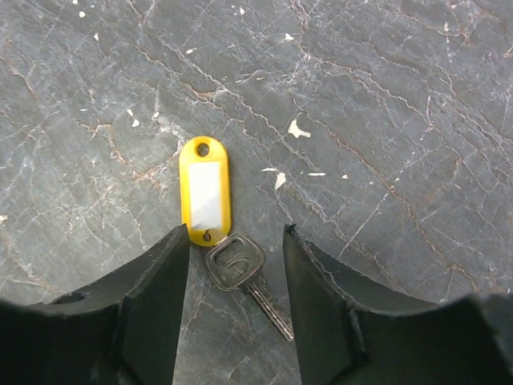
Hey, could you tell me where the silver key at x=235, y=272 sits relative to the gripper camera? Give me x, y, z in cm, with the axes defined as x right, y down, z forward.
(-0.2, 3.5, 15.4)
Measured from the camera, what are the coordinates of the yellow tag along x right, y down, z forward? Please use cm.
(-1.5, -1.3, 15.4)
